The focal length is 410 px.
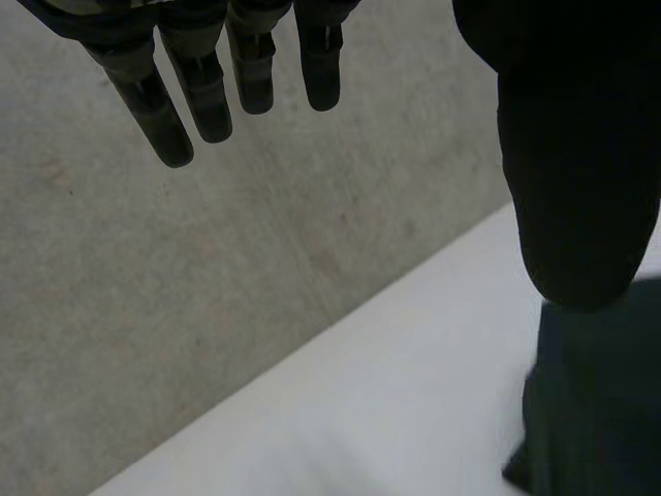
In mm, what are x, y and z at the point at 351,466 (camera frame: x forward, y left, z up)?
(378, -19, -202)

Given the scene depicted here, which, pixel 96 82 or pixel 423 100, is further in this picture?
pixel 423 100

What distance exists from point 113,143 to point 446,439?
56.2 centimetres

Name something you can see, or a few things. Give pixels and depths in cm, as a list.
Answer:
- wall (156, 311): 59.4 cm

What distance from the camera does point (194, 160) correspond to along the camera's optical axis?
2.010ft

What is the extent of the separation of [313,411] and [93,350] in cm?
32.3

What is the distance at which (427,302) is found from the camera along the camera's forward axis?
2.031 ft

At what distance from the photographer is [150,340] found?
1.941 feet

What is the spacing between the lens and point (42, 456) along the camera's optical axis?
1.778 ft

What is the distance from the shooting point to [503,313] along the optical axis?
0.494 m

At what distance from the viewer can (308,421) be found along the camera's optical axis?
480 mm

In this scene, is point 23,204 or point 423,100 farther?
point 423,100

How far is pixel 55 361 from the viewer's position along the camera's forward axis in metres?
0.545

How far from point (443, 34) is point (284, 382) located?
27.97 inches

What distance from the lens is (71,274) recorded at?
1.808ft

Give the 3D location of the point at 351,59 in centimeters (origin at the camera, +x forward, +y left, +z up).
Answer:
(71.4, -3.6, 33.9)

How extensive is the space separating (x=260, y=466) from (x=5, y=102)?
55.3 cm

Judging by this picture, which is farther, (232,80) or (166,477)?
(232,80)
